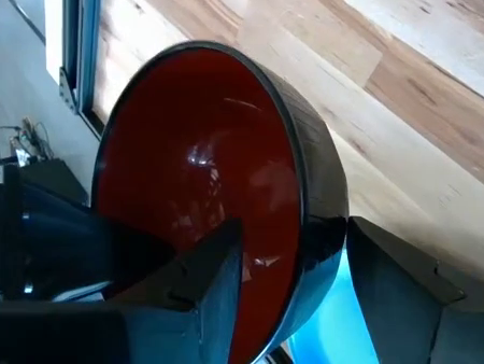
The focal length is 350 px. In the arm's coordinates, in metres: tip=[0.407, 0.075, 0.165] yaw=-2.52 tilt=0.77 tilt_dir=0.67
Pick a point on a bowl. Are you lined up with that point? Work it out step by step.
Bowl: pixel (201, 192)
Going straight down, the gripper lands at: (465, 134)
Error right in the picture ≈ -0.073 m
Error up in the picture ≈ -0.013 m
Picture right, in the arm's axes = (cos(yaw), sin(yaw)) = (cos(-2.52), sin(-2.52)) = (-0.813, -0.582)
Picture up, in the arm's axes = (-sin(yaw), cos(yaw)) = (0.582, -0.813)
Move = error right · picture right + error up · picture up = -0.073 · (-0.813, -0.582) + (-0.013) · (0.582, -0.813) = (0.052, 0.053) m
New position = tip + move = (0.407, 0.075) + (0.052, 0.053) = (0.459, 0.128) m
Length of the move = √(0.052² + 0.053²) = 0.074 m
Lined up (within 0.02 m)? 0.074 ≥ 0.02, so no
